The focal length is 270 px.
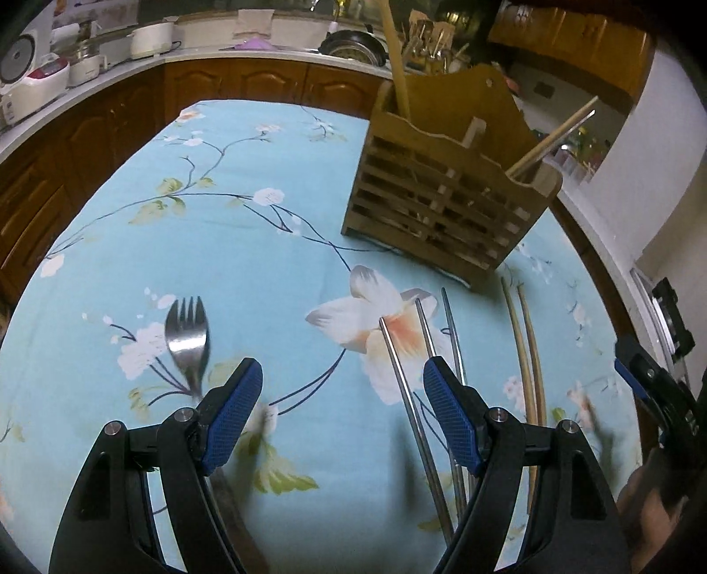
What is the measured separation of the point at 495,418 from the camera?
70mm

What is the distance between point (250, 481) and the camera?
4.51 inches

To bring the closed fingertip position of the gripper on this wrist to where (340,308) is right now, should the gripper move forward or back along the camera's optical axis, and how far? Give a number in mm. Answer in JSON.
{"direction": "forward", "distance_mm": 64}

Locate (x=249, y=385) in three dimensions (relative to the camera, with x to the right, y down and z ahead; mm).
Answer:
(-38, 40, 105)

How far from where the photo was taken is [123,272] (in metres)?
0.164

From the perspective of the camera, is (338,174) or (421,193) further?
(338,174)

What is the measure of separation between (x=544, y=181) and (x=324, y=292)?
0.196 metres

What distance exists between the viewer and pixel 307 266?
211 mm

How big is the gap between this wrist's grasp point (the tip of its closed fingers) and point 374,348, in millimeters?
56

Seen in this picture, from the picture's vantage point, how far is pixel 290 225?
0.233m

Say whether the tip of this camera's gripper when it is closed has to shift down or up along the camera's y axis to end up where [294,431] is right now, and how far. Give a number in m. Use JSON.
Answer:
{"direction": "down", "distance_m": 0.045}

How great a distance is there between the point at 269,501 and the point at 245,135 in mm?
409

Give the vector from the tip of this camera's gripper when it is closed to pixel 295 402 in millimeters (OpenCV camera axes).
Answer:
(-26, 31, 18)

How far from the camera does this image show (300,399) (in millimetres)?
150

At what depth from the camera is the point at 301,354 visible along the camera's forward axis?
0.549ft

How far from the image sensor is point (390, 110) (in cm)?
16.1

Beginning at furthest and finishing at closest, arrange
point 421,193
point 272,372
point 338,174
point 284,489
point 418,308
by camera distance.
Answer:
point 338,174 → point 418,308 → point 421,193 → point 272,372 → point 284,489

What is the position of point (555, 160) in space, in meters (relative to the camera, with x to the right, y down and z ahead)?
(0.898, -0.542, 0.771)

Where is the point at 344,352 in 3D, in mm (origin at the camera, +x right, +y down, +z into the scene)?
(3, 41, 175)

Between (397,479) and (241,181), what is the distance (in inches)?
11.60

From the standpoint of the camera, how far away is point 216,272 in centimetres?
18.7

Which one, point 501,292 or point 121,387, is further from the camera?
point 501,292

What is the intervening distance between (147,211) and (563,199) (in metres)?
0.798

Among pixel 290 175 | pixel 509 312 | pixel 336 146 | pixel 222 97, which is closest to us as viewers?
pixel 509 312

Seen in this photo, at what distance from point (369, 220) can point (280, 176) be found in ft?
0.399

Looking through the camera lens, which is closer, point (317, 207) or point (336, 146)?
point (317, 207)

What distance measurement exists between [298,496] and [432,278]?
0.201 m
